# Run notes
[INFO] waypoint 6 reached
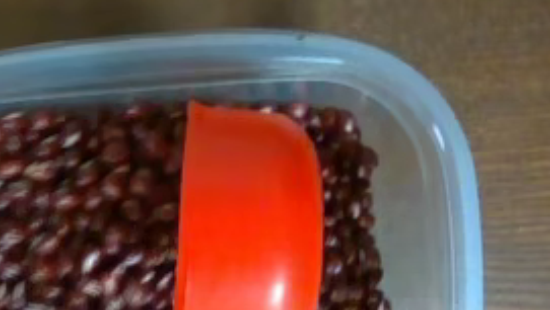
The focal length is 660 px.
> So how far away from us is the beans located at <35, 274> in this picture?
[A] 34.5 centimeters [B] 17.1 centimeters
B
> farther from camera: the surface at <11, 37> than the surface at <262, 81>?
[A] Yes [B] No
A
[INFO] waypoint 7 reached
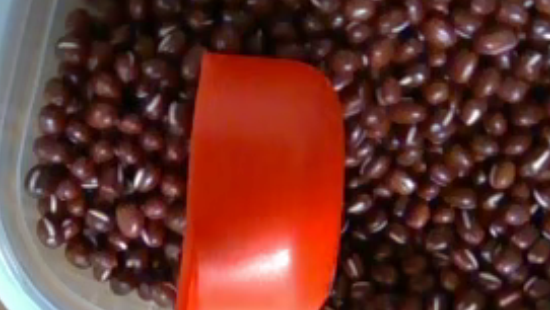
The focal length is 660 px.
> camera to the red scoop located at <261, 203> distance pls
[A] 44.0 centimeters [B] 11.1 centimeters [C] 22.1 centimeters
B
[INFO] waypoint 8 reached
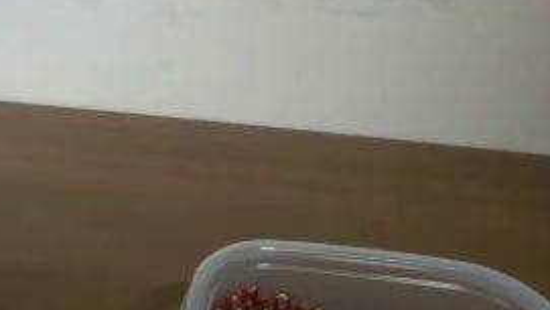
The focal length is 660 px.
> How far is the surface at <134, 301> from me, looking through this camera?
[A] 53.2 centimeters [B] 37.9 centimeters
B
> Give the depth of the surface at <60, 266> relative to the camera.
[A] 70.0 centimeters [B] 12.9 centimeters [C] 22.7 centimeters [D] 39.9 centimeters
D
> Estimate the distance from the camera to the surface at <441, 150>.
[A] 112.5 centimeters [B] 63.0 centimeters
B
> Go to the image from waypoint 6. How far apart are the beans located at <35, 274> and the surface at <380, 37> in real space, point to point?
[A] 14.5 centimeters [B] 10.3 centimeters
A
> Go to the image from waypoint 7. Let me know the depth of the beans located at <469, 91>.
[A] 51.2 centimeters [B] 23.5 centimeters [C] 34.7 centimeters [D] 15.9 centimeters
D
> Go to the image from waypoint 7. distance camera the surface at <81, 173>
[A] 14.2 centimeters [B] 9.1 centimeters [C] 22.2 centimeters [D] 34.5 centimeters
A
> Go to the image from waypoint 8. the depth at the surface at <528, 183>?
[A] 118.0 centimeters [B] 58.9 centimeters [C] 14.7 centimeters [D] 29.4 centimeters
B
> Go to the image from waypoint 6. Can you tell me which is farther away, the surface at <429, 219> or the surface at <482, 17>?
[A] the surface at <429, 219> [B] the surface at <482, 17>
B
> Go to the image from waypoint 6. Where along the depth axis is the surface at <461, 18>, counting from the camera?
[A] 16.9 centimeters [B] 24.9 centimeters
B
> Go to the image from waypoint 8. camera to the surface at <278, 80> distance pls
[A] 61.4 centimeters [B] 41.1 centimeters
A
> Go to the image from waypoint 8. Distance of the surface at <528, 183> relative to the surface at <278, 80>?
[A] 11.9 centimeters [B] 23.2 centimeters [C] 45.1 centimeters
B
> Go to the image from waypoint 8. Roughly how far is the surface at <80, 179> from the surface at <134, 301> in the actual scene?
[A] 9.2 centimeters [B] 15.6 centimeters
B
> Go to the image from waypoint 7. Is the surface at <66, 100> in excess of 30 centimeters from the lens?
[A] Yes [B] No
B
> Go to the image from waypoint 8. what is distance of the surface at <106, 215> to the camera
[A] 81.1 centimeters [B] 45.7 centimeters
B
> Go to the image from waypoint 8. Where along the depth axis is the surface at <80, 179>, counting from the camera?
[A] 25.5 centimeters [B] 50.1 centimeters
B
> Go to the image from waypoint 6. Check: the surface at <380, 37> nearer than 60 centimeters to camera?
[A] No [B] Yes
B
